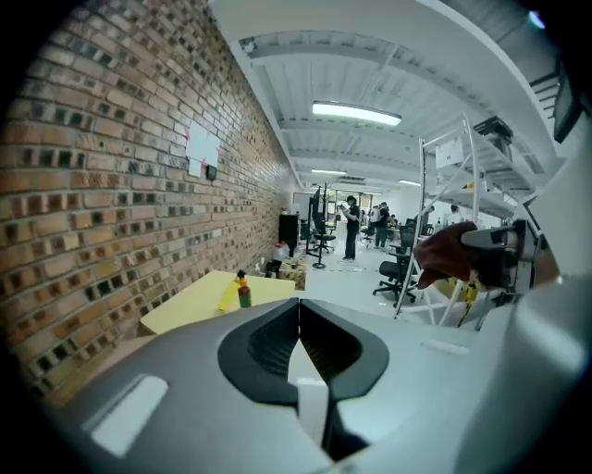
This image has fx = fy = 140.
Prompt: how far the bottle at pixel column 243, row 293 from the point at column 236, row 140
Measure in metres.
Response: 1.22 meters

Prompt: How much farther than the bottle at pixel column 243, row 293 is the point at column 275, row 242 from the camera, in metres?
Response: 2.23 meters

Prompt: nearer the camera? the point at column 332, row 278 or the point at column 236, row 140
Response: the point at column 236, row 140

Prompt: Quick one: the point at column 220, row 214 or the point at column 383, row 155, which is farther out from the camera?
Response: the point at column 383, row 155

Prompt: I'd like the distance from the camera to the point at column 191, row 268. Measure in metres.
Response: 0.71 meters

Prompt: How far does the point at column 365, row 172 lie from the point of view of this shot, in metres?
Response: 3.94 meters

